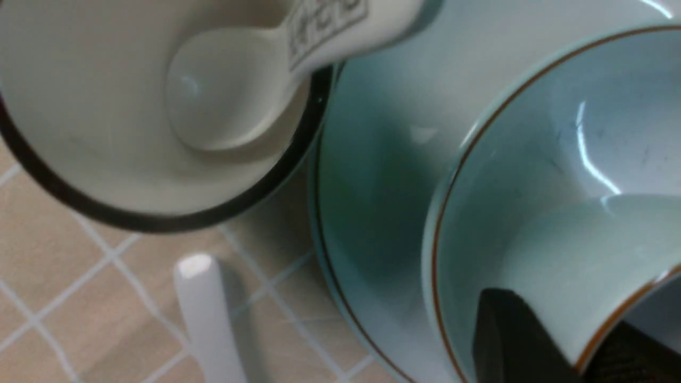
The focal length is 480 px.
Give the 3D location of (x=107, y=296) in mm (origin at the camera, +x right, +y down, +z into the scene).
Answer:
(-95, 38, 191)

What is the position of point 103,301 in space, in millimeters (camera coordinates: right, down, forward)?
(-97, 40, 191)

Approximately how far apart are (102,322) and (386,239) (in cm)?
11.7

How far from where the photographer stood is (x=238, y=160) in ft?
0.561

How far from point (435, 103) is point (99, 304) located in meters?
0.151

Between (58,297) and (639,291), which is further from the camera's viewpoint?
(58,297)

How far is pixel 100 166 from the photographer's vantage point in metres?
0.128

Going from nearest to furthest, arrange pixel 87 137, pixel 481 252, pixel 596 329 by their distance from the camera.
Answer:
pixel 596 329 → pixel 87 137 → pixel 481 252

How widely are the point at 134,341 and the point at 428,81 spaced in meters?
0.152

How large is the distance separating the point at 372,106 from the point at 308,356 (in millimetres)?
101

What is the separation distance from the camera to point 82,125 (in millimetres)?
131

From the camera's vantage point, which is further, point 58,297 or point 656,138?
point 58,297

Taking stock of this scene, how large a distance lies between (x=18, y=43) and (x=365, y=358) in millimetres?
152

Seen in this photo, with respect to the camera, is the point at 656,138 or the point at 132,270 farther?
the point at 132,270

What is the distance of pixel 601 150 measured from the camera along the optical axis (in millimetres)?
167

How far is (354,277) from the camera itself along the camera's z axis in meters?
0.176

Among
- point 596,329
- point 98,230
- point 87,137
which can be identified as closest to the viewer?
point 596,329

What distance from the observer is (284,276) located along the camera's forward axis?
18.9 centimetres

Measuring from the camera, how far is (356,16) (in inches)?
2.93

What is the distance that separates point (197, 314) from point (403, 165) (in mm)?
97

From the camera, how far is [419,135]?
0.175 metres

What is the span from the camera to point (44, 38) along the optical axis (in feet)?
0.395

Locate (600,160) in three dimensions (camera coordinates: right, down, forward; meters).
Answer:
(0.086, -0.014, 0.167)
